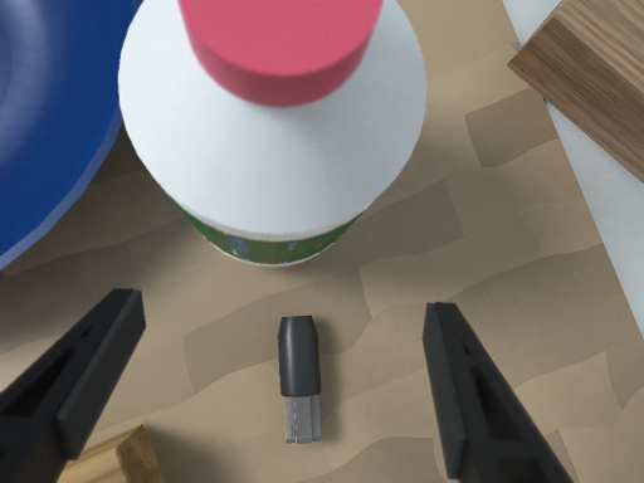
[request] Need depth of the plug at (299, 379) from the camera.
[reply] ~19.0 cm
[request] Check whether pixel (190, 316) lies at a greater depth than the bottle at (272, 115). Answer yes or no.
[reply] yes
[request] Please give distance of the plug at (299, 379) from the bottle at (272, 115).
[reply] ~11.4 cm
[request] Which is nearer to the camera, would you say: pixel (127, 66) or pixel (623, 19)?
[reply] pixel (127, 66)
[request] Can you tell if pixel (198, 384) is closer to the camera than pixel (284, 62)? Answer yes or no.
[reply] no
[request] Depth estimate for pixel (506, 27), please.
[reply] ~22.5 cm
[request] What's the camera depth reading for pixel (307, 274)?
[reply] ~20.7 cm
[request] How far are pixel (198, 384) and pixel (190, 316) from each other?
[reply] ~2.3 cm
